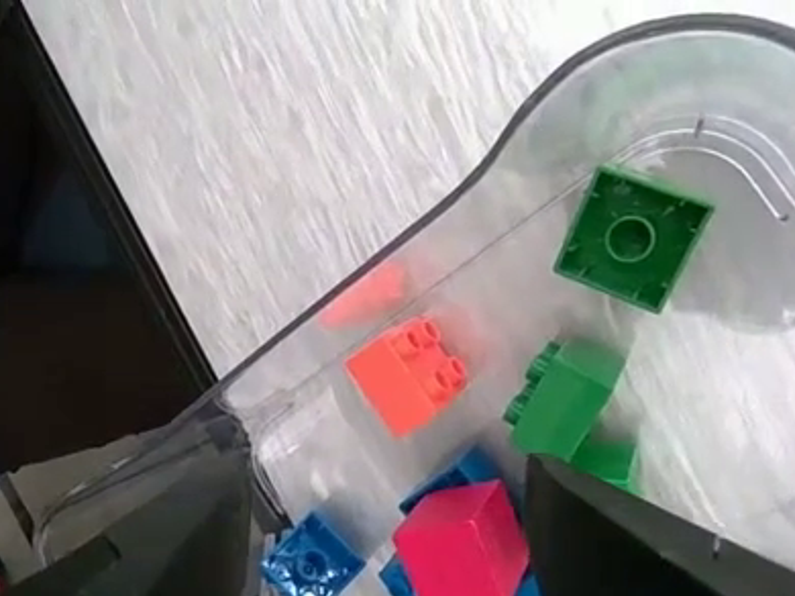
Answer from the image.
<question>Taking x as the pixel column, increasing rightward, which object would argmax over x return: the green brick at (641, 223) or the short blue block at (314, 564)?</question>
<answer>the green brick</answer>
<question>If the gripper drifted off the red cube at (459, 539) and ended up over the green brick at (641, 223), which way did it drift, left or right?</question>
<answer>right</answer>
<question>To wedge a folded napkin into the gap between the short blue block at (314, 564) and the red cube at (459, 539), which side of the red cube at (459, 539) should it go against, from the camera's view: right or left?</question>
<answer>left</answer>
<question>Suppose a sound pulse were emitted from the camera. Which would it hit sooner, the green brick at (641, 223) or the short blue block at (314, 564)?</question>
<answer>the green brick</answer>
